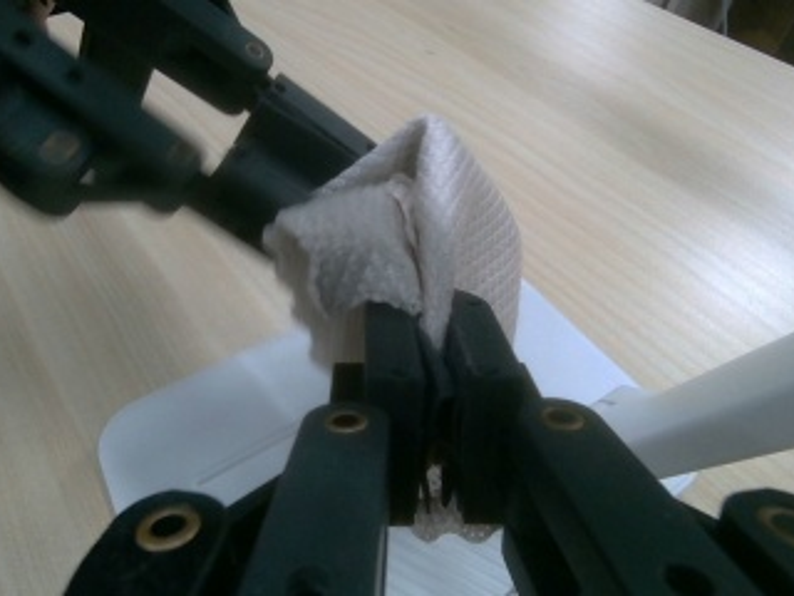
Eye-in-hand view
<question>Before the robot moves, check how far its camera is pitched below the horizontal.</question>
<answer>52°</answer>
